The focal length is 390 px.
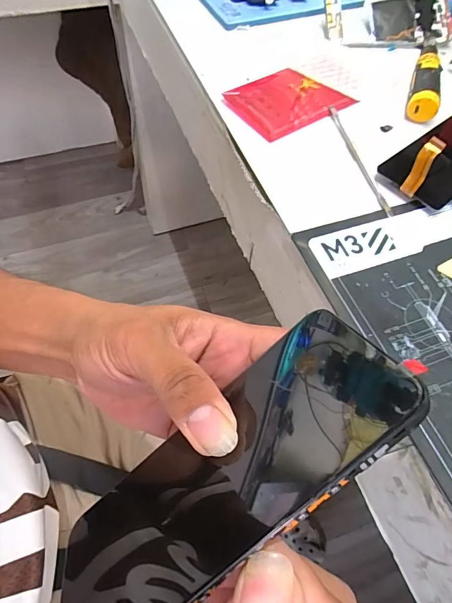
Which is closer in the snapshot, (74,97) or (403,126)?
(403,126)

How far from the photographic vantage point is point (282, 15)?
537 mm

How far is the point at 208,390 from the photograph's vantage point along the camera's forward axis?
0.543 ft

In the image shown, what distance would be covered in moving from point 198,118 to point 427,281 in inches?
13.78

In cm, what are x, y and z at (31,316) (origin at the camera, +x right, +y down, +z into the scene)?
(-12.3, 1.0, 24.7)

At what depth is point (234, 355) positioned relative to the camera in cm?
19.4

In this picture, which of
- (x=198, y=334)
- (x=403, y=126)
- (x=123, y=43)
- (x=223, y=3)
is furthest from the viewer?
(x=123, y=43)

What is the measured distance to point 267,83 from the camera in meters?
0.47

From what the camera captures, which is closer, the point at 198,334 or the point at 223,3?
the point at 198,334

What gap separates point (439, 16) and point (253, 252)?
16.02 inches

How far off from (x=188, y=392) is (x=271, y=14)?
0.56 metres

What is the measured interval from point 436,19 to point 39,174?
1314mm

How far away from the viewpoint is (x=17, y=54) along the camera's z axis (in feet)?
3.71

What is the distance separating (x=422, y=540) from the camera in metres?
0.28

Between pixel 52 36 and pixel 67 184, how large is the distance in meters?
0.46

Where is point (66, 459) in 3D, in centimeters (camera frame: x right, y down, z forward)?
(-15.9, 15.7, 38.4)

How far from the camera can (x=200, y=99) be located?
1.552ft

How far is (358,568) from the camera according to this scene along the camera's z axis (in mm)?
866

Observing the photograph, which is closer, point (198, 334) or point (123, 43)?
point (198, 334)

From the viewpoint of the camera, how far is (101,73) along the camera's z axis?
1.22 meters

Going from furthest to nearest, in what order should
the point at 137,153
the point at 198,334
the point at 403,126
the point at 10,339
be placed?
the point at 137,153
the point at 403,126
the point at 10,339
the point at 198,334

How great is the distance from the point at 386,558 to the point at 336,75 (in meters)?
0.94

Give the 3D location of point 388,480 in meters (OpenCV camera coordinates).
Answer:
(0.125, 0.138, 0.298)
